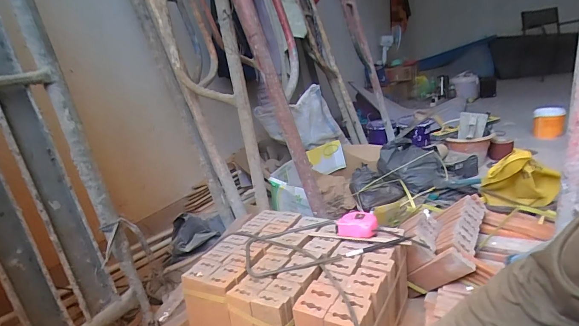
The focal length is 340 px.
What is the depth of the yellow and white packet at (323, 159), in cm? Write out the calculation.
Endpoints: (309, 161), (342, 148)
True size ≈ 17.3 cm
Apparent size = √((342 - 309)² + (161 - 148)²) = 35 px
Depth = focal length × true size / apparent size = 340 × 17.3 / 35 = 168.1 cm
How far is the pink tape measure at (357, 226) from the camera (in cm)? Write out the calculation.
Endpoints: (335, 223), (378, 225)
True size ≈ 10.3 cm
Apparent size = √((378 - 335)² + (225 - 223)²) = 43 px
Depth = focal length × true size / apparent size = 340 × 10.3 / 43 = 81.4 cm
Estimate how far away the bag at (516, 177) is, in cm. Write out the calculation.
Endpoints: (481, 179), (561, 178)
True size ≈ 25.8 cm
Apparent size = √((561 - 481)² + (179 - 178)²) = 80 px
Depth = focal length × true size / apparent size = 340 × 25.8 / 80 = 109.7 cm
